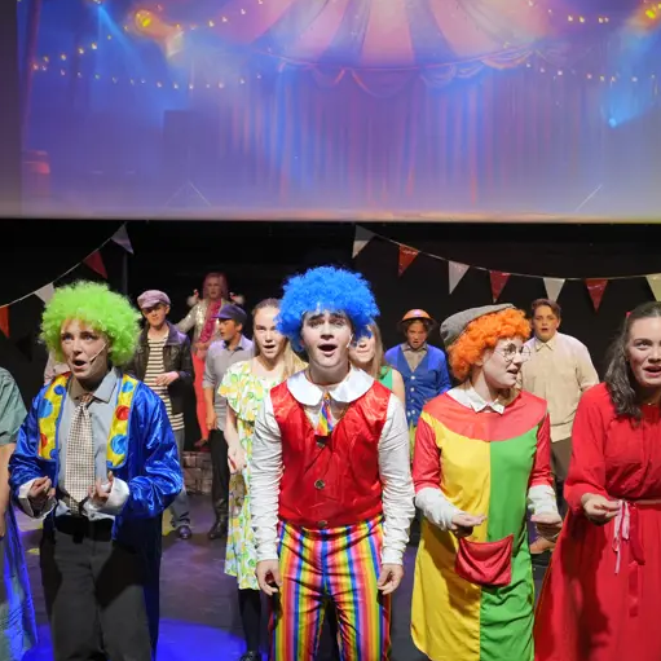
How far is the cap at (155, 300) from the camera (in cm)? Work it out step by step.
Endpoints: (137, 303), (170, 298)
True size ≈ 21.8 cm
Apparent size = sqrt((170 - 137)^2 + (303 - 298)^2) = 33 px
Focal length ≈ 780 px
Depth = focal length * true size / apparent size = 780 * 21.8 / 33 = 515.3 cm
